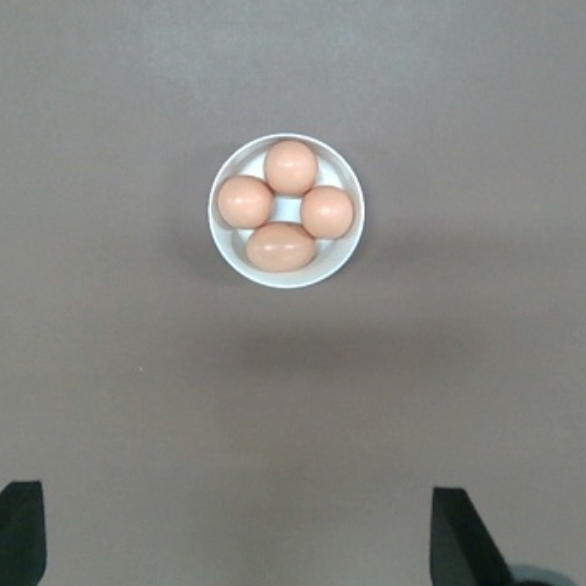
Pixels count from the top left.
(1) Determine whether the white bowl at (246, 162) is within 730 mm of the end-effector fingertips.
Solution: Yes.
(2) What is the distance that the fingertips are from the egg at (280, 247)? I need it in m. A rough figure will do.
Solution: 0.36 m.
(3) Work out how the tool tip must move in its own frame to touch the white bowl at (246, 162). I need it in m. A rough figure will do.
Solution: Left 0.02 m, up 0.09 m and forward 0.37 m.
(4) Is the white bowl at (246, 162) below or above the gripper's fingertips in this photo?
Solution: Above.
